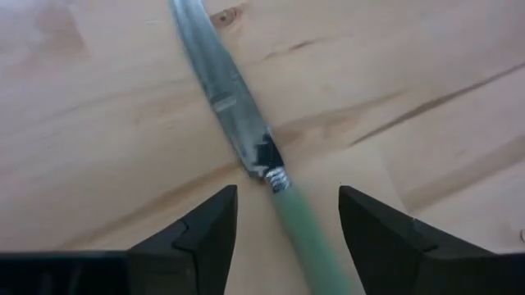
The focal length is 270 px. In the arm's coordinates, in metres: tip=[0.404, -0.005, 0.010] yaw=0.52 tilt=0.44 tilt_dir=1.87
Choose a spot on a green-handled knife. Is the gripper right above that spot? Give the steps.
Green-handled knife: pixel (245, 147)
Where the gripper would land: (282, 192)
Offset right in the picture ≈ -0.017 m
Offset up in the picture ≈ 0.021 m
Picture right, in the arm's axes = (cos(yaw), sin(yaw)) = (cos(0.52), sin(0.52)) = (0.868, 0.497)
Picture up, in the arm's axes = (-sin(yaw), cos(yaw)) = (-0.497, 0.868)
Move = offset right * picture right + offset up * picture up = -0.017 * (0.868, 0.497) + 0.021 * (-0.497, 0.868) = (-0.025, 0.010) m
Target = tip + move = (0.404, -0.005) + (-0.025, 0.010) = (0.379, 0.005) m
Distance to move = sqrt((-0.025)^2 + 0.010^2) = 0.027 m
Lined up (within 0.02 m)? 0.027 >= 0.02, so no
